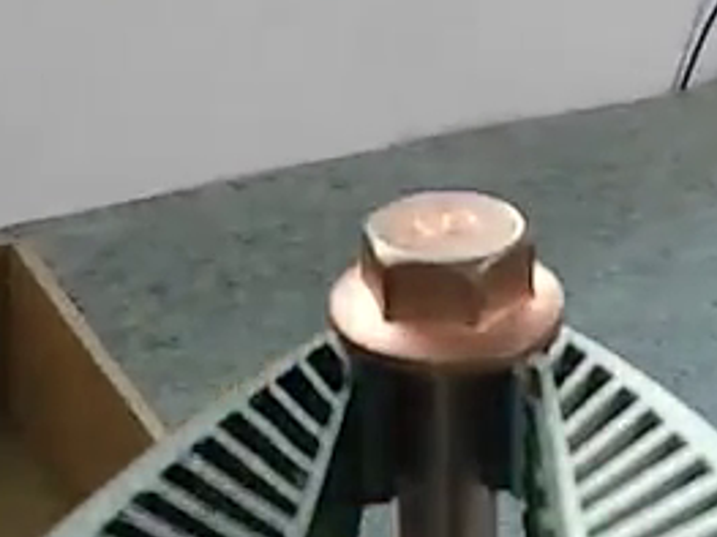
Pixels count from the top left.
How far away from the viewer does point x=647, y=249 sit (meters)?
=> ~0.578 meters
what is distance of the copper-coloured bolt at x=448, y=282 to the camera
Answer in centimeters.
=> ~11.3 centimeters
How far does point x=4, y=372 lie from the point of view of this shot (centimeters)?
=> ~41.3 centimeters
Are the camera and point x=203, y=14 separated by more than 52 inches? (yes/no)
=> no
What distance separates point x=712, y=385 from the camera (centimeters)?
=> ~50.0 centimeters
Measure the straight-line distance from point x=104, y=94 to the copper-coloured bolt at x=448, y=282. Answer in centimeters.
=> ~43.7 centimeters
